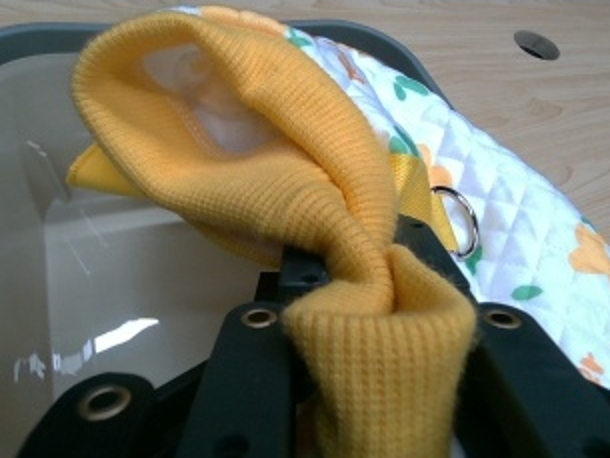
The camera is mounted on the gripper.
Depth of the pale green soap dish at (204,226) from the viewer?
I can't answer that: there isn't a pale green soap dish in the photo.
